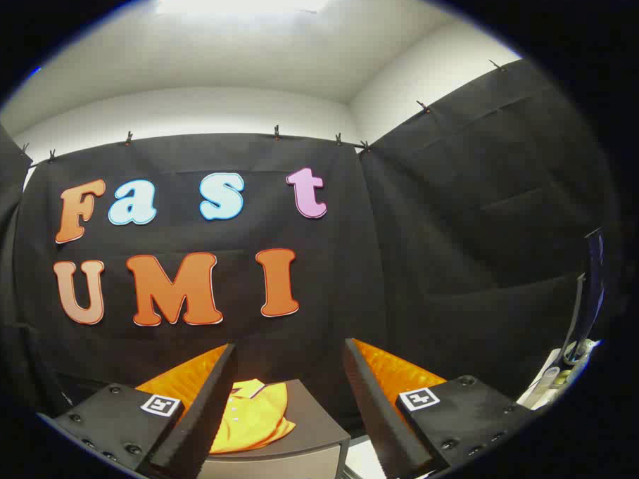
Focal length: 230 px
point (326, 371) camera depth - 0.901 m.
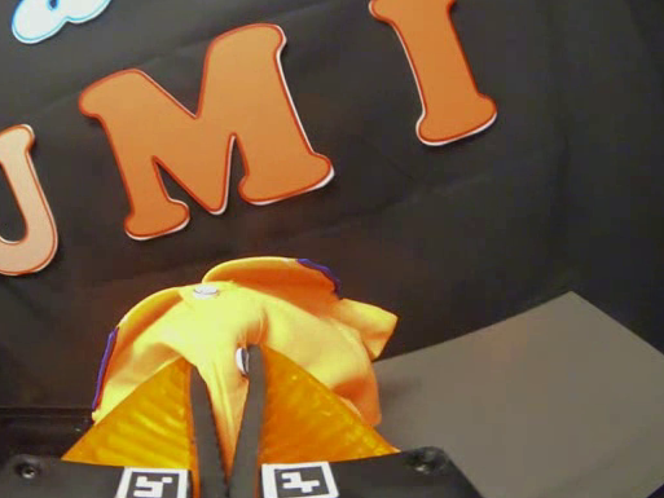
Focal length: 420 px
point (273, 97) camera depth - 0.643 m.
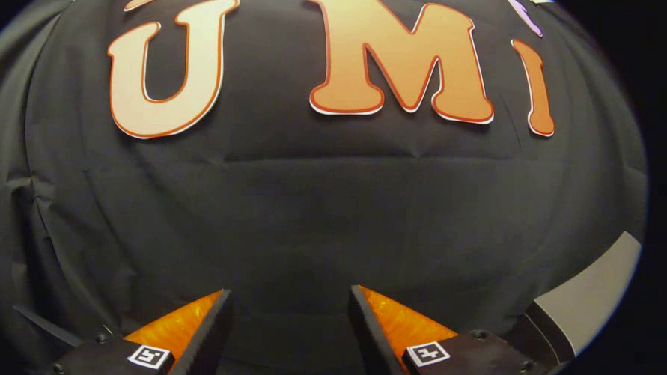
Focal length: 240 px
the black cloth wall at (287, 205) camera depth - 0.406 m.
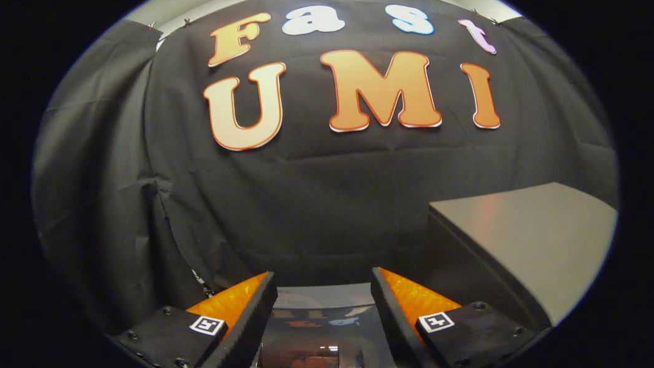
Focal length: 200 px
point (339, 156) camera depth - 0.610 m.
